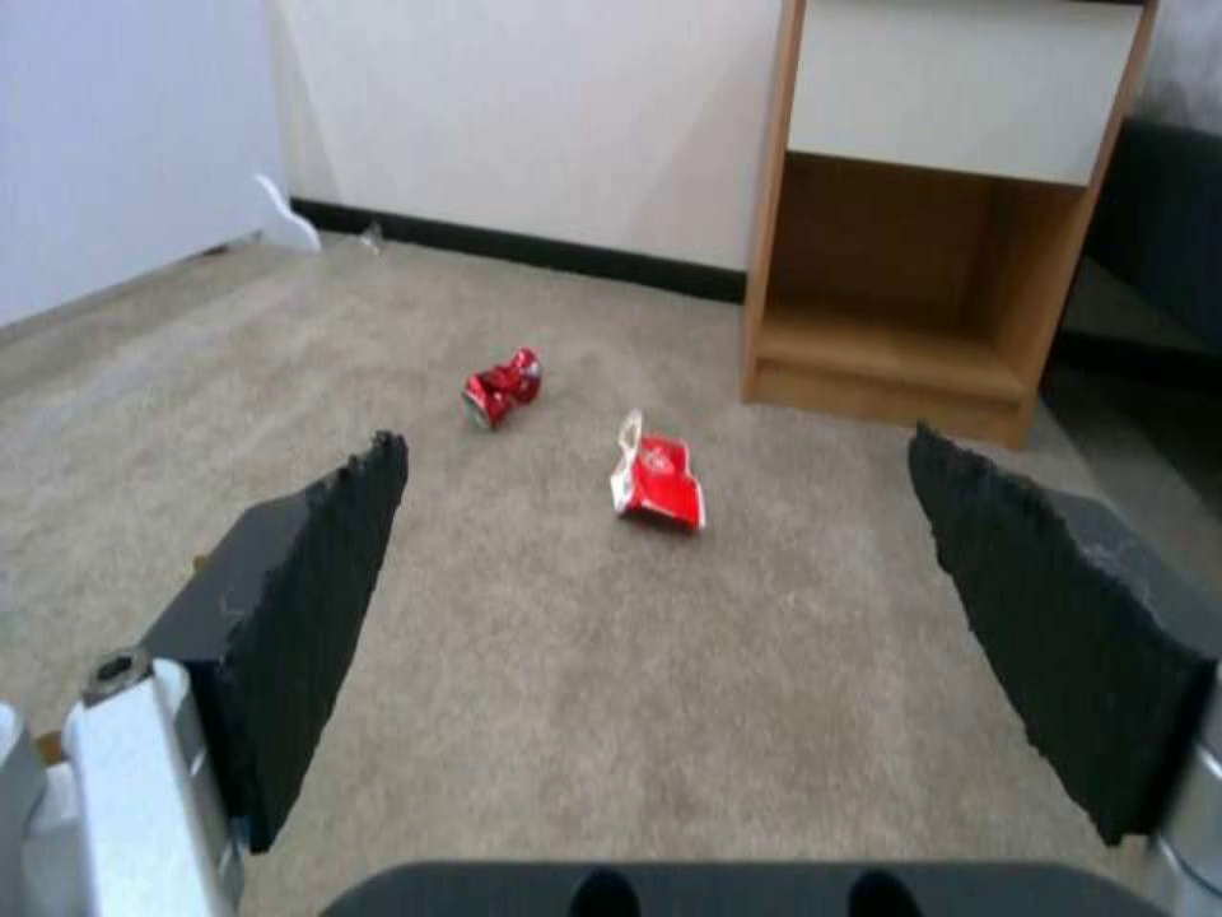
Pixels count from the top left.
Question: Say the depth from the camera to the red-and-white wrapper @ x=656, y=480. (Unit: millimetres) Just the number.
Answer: 696

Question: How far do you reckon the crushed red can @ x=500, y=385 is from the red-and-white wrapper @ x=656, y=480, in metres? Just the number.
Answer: 0.258

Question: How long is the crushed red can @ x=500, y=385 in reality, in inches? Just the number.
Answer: 4.6

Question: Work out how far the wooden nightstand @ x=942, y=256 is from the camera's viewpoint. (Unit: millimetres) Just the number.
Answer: 1089

